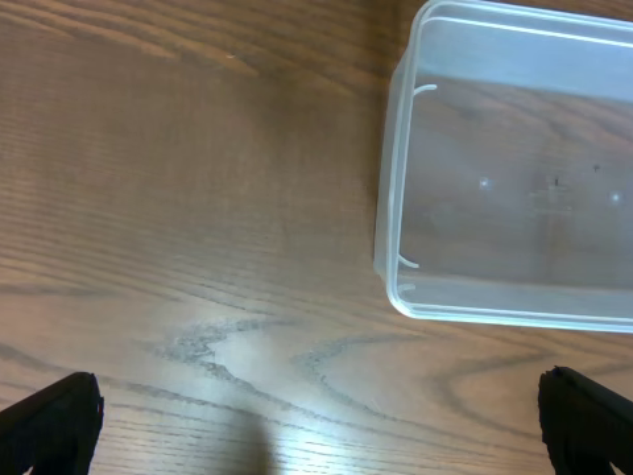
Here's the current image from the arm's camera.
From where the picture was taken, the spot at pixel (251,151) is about 33.0 cm away.
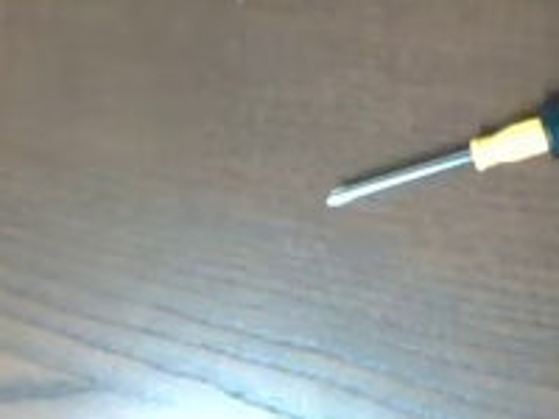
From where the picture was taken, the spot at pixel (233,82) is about 31.7 cm away.
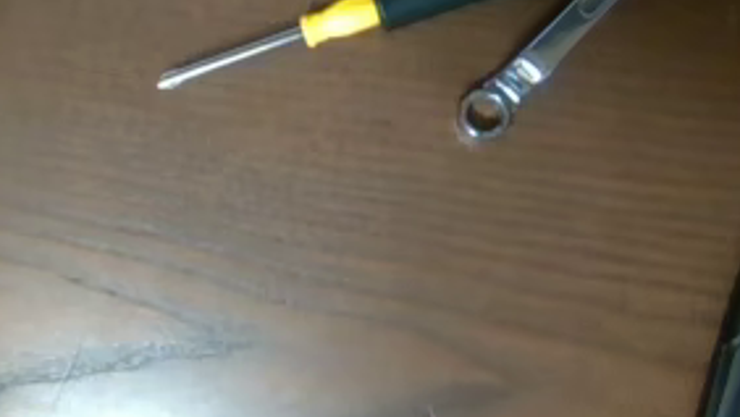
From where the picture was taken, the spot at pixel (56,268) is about 27.8 cm away.
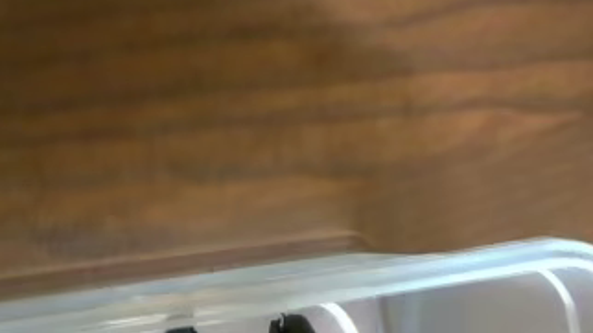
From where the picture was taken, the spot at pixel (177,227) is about 19.2 cm away.
